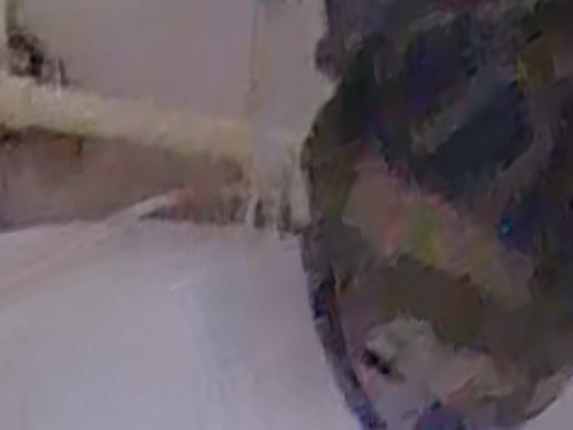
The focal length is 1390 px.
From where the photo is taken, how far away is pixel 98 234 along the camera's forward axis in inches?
31.59

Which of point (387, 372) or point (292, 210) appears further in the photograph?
point (292, 210)

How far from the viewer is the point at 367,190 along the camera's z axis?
505mm

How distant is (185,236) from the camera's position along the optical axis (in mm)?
804

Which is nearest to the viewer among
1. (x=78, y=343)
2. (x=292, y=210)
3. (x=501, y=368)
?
(x=501, y=368)

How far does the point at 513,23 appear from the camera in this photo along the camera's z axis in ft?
1.62

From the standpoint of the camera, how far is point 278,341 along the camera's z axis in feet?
2.41

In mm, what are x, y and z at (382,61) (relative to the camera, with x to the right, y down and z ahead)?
(34, -54, 505)

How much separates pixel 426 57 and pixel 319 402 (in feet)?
0.86

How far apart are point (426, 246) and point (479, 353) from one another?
4.2cm

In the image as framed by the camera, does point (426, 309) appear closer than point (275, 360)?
Yes

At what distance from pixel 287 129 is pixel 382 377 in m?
0.35

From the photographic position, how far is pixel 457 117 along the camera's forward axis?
1.634ft

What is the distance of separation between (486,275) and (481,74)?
0.232 ft

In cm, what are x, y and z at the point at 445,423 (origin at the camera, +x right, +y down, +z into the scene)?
(6.0, 7.9, 53.2)

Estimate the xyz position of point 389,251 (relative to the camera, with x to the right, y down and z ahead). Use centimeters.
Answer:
(3.7, 1.3, 50.0)

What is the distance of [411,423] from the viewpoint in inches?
20.68

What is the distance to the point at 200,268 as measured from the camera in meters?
0.79

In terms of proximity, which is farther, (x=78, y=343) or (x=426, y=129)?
(x=78, y=343)

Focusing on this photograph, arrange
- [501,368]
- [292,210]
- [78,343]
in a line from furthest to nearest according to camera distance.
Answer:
[292,210], [78,343], [501,368]

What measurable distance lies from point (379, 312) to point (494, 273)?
0.04 metres

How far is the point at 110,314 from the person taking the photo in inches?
28.90

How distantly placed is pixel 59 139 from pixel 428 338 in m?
0.39
